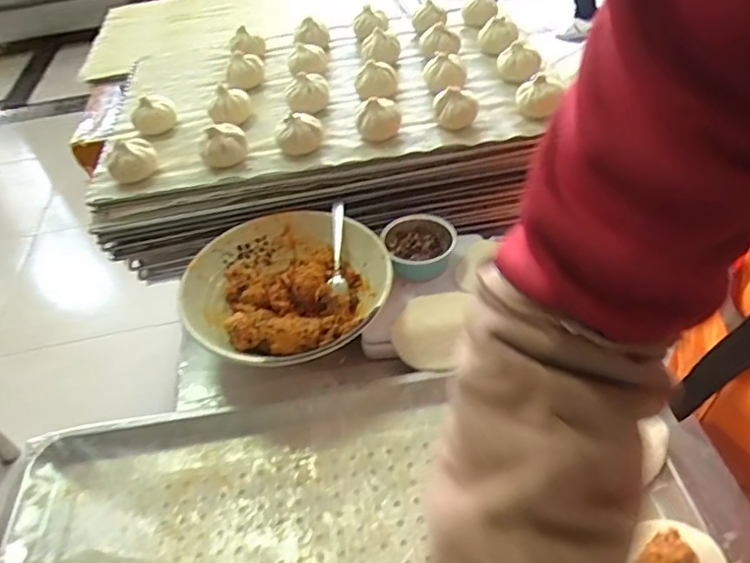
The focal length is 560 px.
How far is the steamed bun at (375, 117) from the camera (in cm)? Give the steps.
Endpoints: (355, 120), (401, 120)
Real size ~ 5.5 cm
Size in pixels = 401 - 355 = 46 px
Depth = focal length * real size / size in pixels = 560 * 5.5 / 46 = 67.0 cm
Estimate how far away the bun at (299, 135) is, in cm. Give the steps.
Endpoints: (275, 134), (323, 134)
Real size ~ 5.5 cm
Size in pixels = 323 - 275 = 48 px
Depth = focal length * real size / size in pixels = 560 * 5.5 / 48 = 64.2 cm
